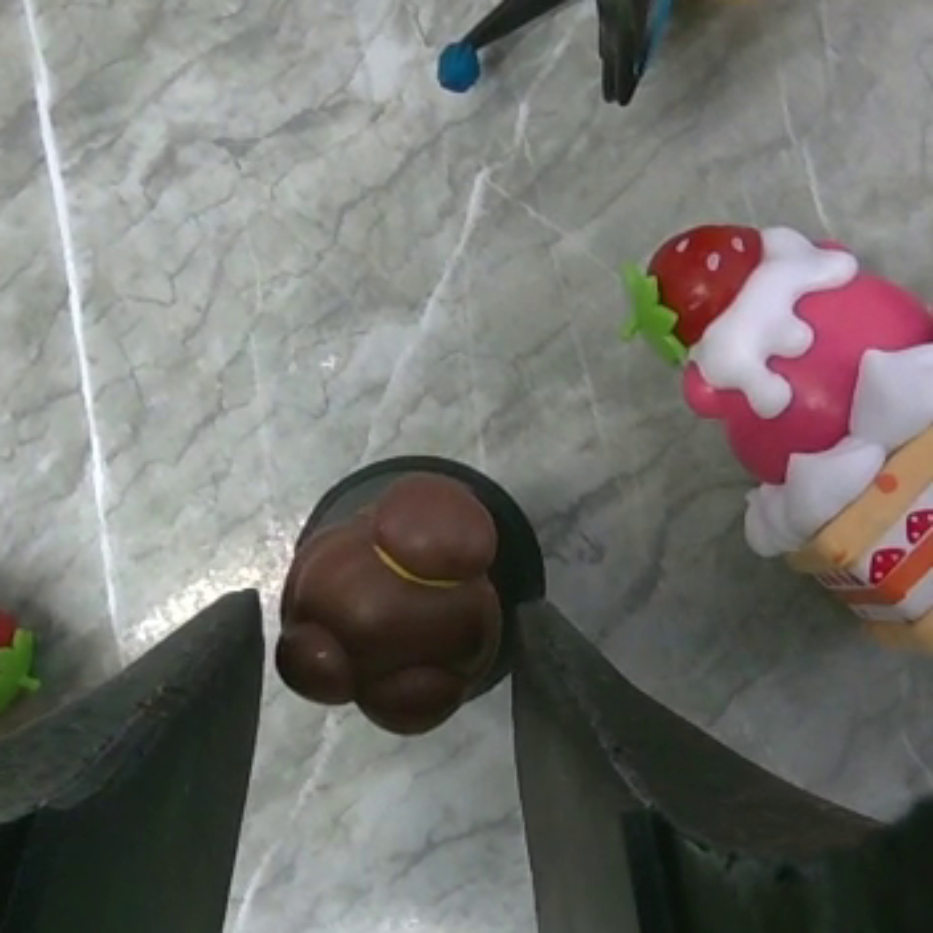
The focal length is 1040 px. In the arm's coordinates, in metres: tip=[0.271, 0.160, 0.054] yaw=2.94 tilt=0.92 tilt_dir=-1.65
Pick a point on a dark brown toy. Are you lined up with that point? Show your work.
Dark brown toy: at (417, 557)
Where the gripper would land if lowered straight down: (380, 628)
Error right in the image ≈ 0.008 m
Error up in the image ≈ 0.011 m
Image right, in the arm's axes = (cos(yaw), sin(yaw)) = (cos(2.94), sin(2.94)) = (-0.980, 0.200)
Image up, in the arm's axes = (-sin(yaw), cos(yaw)) = (-0.200, -0.980)
Move = error right * image right + error up * image up = 0.008 * (-0.980, 0.200) + 0.011 * (-0.200, -0.980) = (-0.010, -0.009) m
Goal = tip + move = (0.271, 0.160) + (-0.010, -0.009) = (0.261, 0.151) m
Distance to move = sqrt((-0.010)^2 + (-0.009)^2) = 0.013 m
Lined up (within 0.02 m)? 0.013 < 0.02, so yes
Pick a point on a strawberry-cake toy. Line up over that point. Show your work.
Strawberry-cake toy: at (923, 443)
Where the gripper would land if lowered straight down: (380, 628)
Error right in the image ≈ 0.076 m
Error up in the image ≈ 0.026 m
Image right, in the arm's axes = (cos(yaw), sin(yaw)) = (cos(2.94), sin(2.94)) = (-0.980, 0.200)
Image up, in the arm's axes = (-sin(yaw), cos(yaw)) = (-0.200, -0.980)
Move = error right * image right + error up * image up = 0.076 * (-0.980, 0.200) + 0.026 * (-0.200, -0.980) = (-0.080, -0.010) m
Goal = tip + move = (0.271, 0.160) + (-0.080, -0.010) = (0.191, 0.150) m
Distance to move = sqrt((-0.080)^2 + (-0.010)^2) = 0.081 m
Lined up to begin with (within 0.02 m)? 0.081 >= 0.02, so no
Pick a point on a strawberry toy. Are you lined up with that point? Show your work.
Strawberry toy: at (1, 648)
Where the gripper would land if lowered straight down: (380, 628)
Error right in the image ≈ -0.078 m
Error up in the image ≈ -0.007 m
Image right, in the arm's axes = (cos(yaw), sin(yaw)) = (cos(2.94), sin(2.94)) = (-0.980, 0.200)
Image up, in the arm's axes = (-sin(yaw), cos(yaw)) = (-0.200, -0.980)
Move = error right * image right + error up * image up = -0.078 * (-0.980, 0.200) + (-0.007) * (-0.200, -0.980) = (0.078, -0.009) m
Goal = tip + move = (0.271, 0.160) + (0.078, -0.009) = (0.349, 0.151) m
Distance to move = sqrt(0.078^2 + (-0.009)^2) = 0.079 m
Lined up (within 0.02 m)? 0.079 >= 0.02, so no
